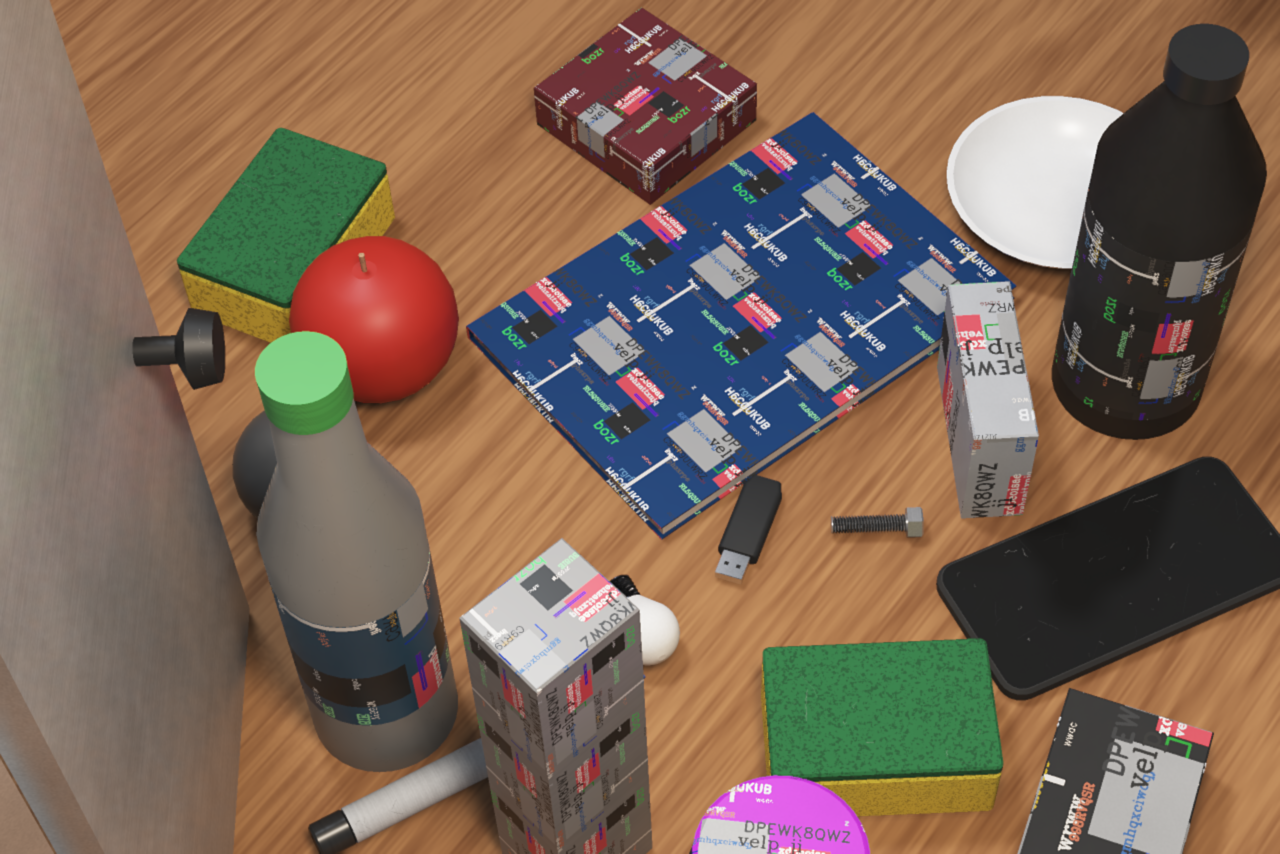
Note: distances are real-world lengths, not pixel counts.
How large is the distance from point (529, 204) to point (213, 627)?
30.3 cm

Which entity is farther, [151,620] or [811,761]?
[811,761]

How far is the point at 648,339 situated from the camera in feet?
3.319

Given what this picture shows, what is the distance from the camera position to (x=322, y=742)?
0.905 m

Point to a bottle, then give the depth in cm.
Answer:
(350,568), 78.1 cm

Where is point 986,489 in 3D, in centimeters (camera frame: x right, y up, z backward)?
(14.7, -2.6, -94.4)

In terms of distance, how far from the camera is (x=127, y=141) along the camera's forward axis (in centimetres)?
110.5

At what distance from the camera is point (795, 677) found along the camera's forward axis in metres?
0.875

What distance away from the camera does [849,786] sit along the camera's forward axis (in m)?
0.858

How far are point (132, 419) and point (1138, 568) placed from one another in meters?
0.430

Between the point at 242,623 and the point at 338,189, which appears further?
the point at 338,189

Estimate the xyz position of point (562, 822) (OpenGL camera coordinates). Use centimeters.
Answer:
(-2.8, -14.1, -79.3)

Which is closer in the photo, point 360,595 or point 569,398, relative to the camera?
point 360,595

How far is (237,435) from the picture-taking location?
998mm

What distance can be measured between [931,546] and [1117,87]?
0.955 ft

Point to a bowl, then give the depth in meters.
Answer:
(1029,175), 1.070 meters

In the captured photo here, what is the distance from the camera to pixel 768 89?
1114 millimetres

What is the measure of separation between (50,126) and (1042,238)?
0.536 meters

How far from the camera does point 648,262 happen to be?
40.87 inches
